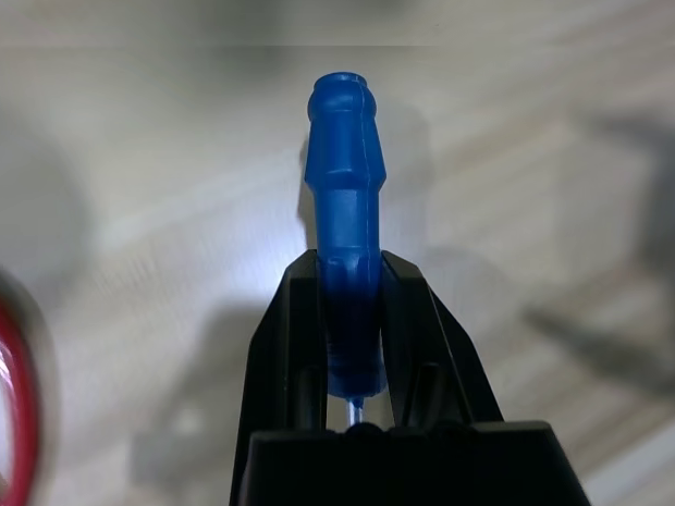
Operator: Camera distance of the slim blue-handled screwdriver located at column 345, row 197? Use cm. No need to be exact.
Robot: About 11 cm
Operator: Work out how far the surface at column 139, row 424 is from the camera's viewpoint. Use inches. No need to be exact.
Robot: About 5 in
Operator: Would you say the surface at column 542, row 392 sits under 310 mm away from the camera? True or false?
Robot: True
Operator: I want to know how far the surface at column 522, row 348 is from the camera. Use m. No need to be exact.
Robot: About 0.15 m
